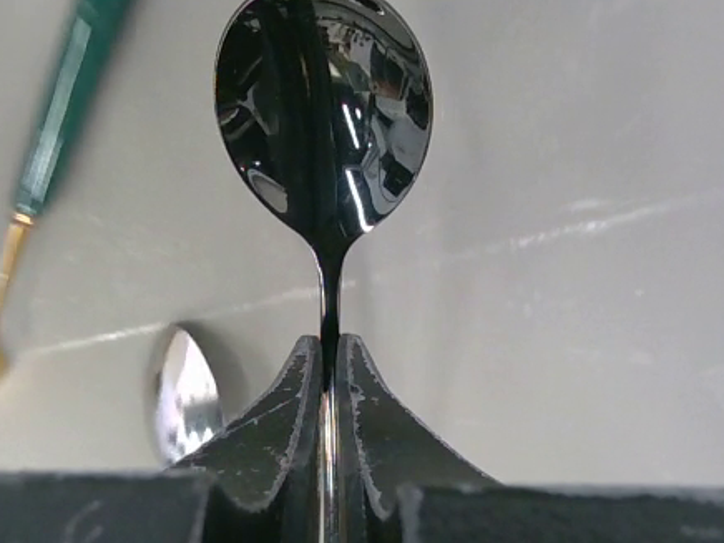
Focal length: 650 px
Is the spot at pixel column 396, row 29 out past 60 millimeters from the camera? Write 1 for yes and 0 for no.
1
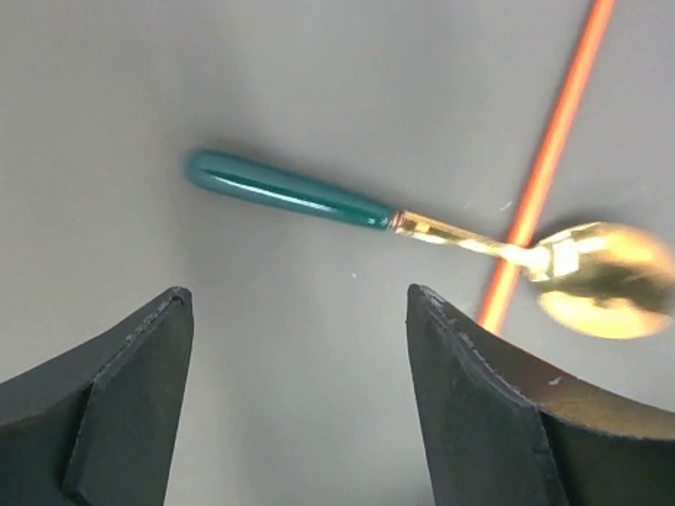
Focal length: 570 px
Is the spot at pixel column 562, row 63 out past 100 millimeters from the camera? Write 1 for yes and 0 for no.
1
